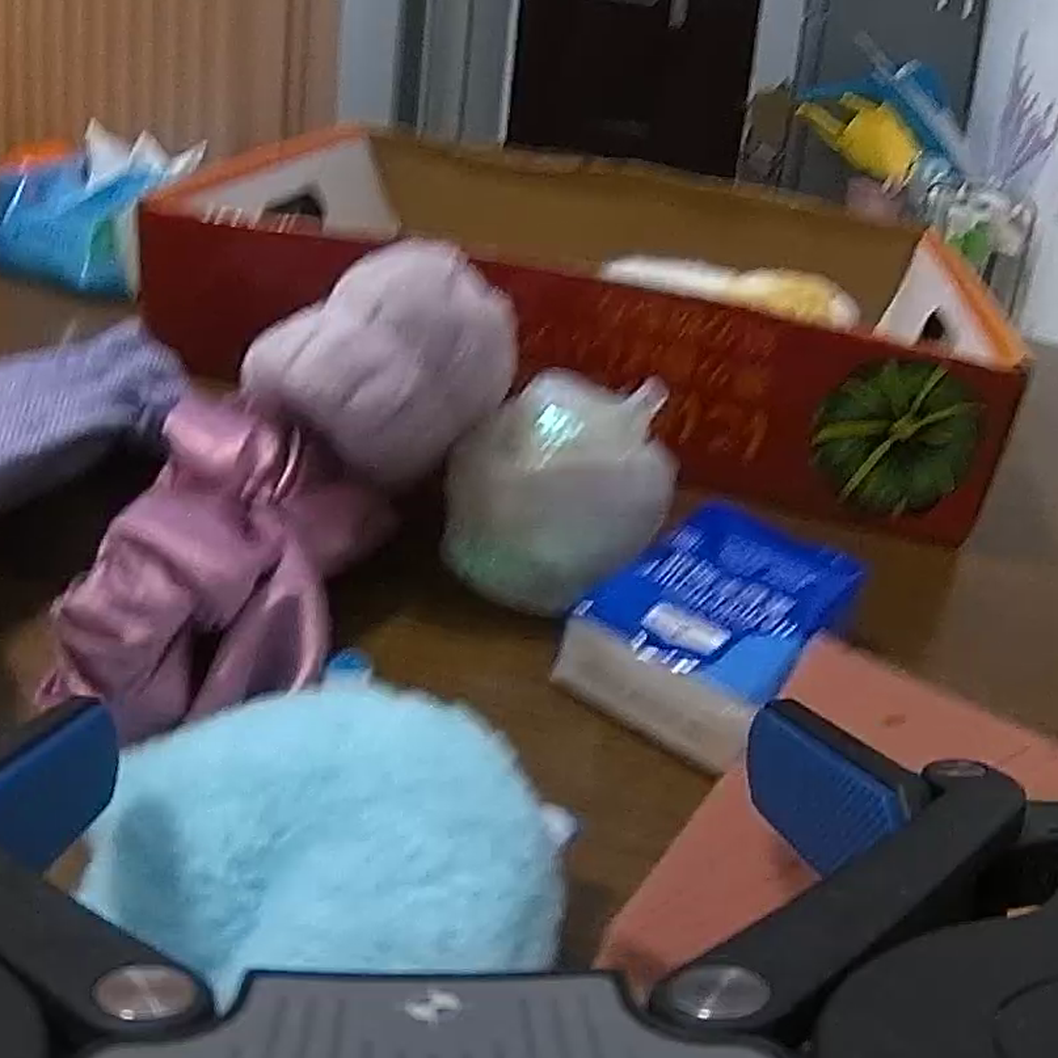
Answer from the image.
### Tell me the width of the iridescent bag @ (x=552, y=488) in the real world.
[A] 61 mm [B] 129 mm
A

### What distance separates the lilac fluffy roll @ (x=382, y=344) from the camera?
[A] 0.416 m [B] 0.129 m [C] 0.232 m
C

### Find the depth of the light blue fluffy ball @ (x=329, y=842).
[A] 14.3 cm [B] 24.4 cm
A

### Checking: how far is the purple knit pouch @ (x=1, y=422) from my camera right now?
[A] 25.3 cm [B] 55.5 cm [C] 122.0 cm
A

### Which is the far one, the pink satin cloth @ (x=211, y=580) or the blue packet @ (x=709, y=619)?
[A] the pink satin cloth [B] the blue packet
B

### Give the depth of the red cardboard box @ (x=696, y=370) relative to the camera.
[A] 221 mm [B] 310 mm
B

